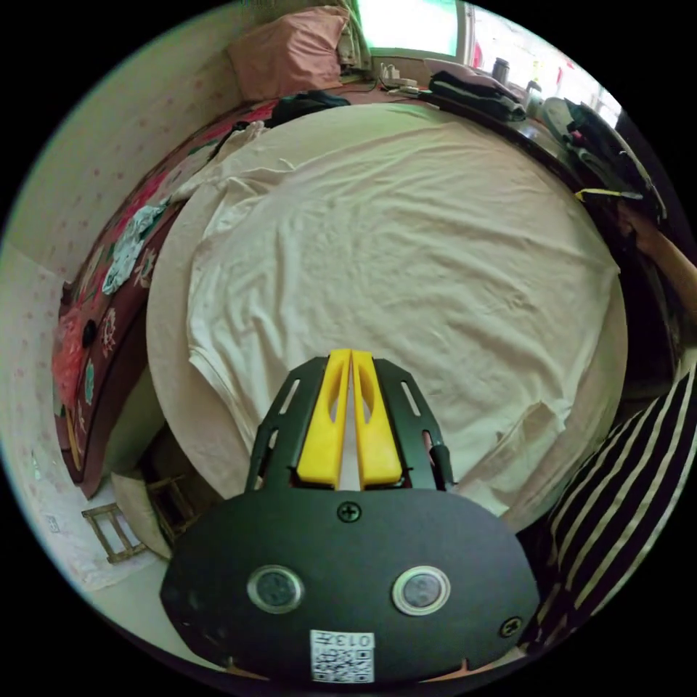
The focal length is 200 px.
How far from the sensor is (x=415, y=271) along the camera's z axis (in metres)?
0.24

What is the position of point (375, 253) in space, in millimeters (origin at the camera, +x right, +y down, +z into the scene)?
(30, -133, 248)

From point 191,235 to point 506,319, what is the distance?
0.58 metres

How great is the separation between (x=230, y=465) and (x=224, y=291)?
24.3 cm

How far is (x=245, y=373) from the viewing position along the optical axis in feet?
0.76

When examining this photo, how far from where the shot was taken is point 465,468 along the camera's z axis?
19.4cm

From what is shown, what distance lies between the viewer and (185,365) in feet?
0.82

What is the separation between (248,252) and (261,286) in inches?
2.95

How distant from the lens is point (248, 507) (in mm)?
44

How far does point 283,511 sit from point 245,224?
1.278 ft

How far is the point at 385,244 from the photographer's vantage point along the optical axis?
25.0cm

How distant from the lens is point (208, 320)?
0.829 feet

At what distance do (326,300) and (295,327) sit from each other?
1.97 inches

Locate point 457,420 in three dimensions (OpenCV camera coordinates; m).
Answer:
(0.119, 0.074, 0.205)

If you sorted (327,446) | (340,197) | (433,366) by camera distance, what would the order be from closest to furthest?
1. (327,446)
2. (433,366)
3. (340,197)

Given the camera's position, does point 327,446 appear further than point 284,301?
No

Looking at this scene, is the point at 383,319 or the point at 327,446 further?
the point at 383,319

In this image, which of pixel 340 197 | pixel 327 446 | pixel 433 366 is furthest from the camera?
pixel 340 197

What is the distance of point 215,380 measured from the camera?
0.734 ft

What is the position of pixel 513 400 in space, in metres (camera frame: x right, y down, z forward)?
(0.199, 0.056, 0.201)

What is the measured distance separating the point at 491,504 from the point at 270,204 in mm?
564

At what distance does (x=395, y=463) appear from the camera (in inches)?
2.52

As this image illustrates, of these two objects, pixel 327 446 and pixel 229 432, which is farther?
pixel 229 432
